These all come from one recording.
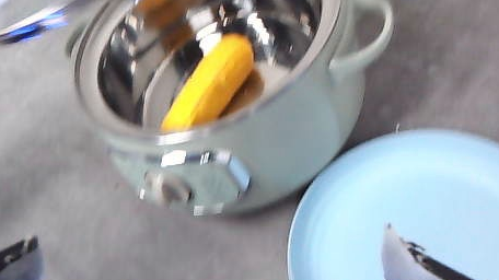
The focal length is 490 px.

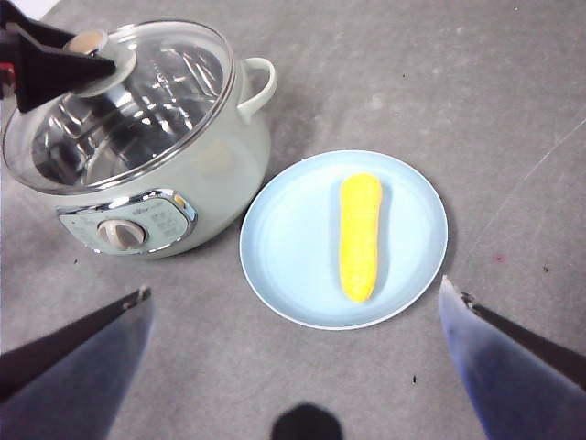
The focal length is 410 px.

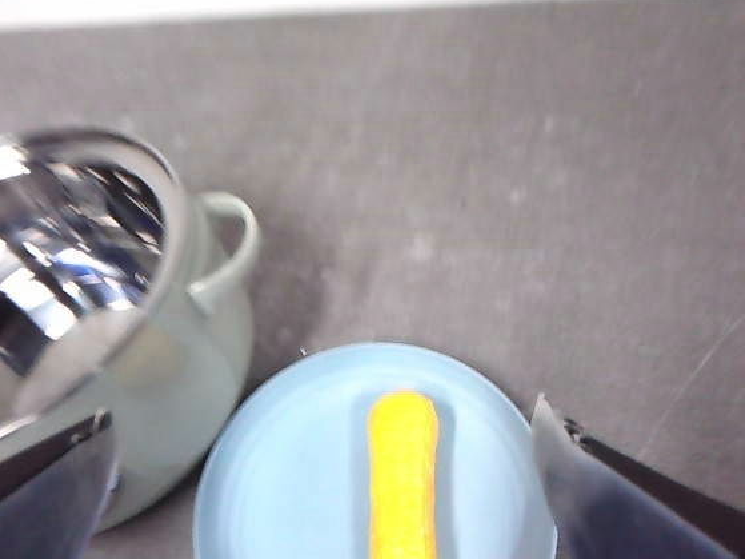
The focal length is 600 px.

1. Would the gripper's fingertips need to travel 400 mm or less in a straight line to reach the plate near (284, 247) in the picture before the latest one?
yes
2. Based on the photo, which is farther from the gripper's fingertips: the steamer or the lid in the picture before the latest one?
the lid
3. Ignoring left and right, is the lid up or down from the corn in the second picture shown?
up
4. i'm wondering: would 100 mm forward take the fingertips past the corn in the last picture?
no
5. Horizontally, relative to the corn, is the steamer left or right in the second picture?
left
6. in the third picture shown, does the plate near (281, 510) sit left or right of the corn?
left
